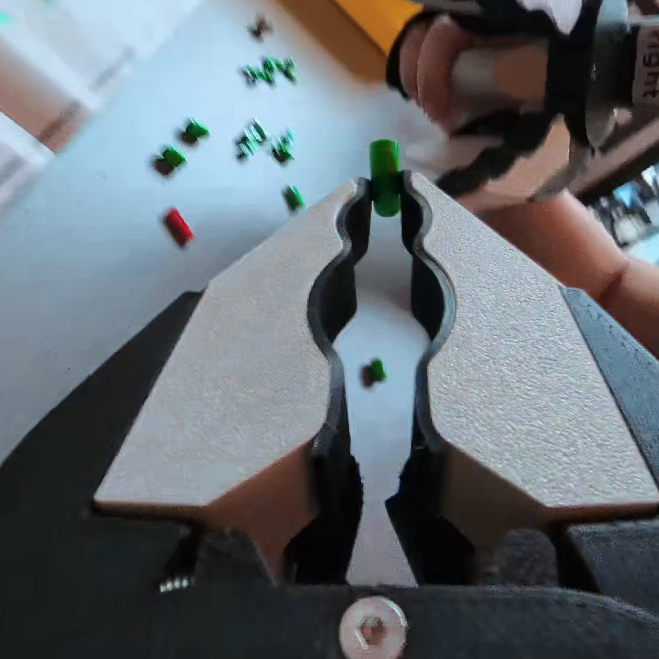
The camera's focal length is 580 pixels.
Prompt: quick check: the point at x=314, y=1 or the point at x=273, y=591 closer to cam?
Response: point at x=273, y=591

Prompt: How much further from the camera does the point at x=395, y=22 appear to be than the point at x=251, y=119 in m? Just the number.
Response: 0.20

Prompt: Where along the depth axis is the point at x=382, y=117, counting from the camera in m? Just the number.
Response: 0.48

